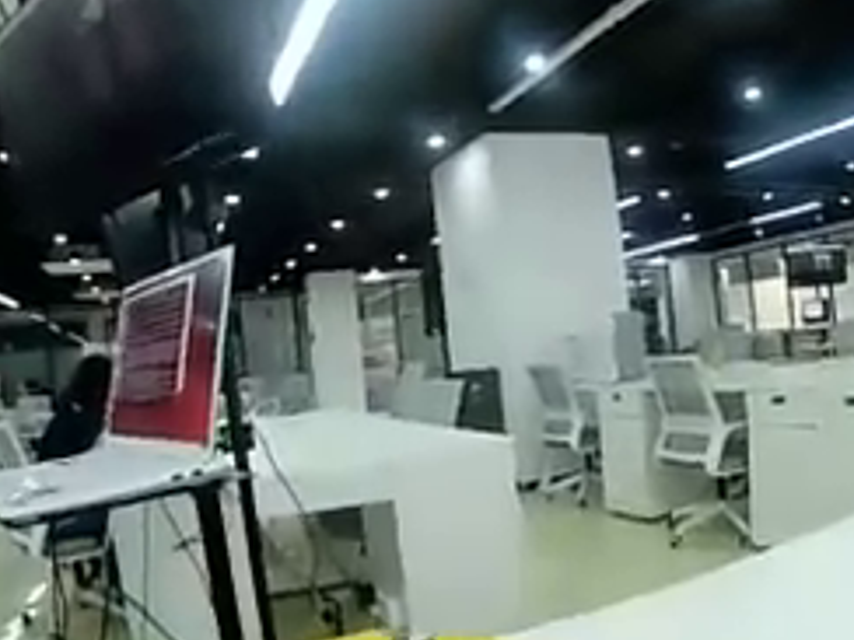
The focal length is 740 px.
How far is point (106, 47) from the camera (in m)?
0.827
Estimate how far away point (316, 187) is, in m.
5.360
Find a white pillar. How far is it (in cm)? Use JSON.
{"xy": [523, 204], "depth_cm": 477.0}
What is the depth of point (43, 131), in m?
0.954
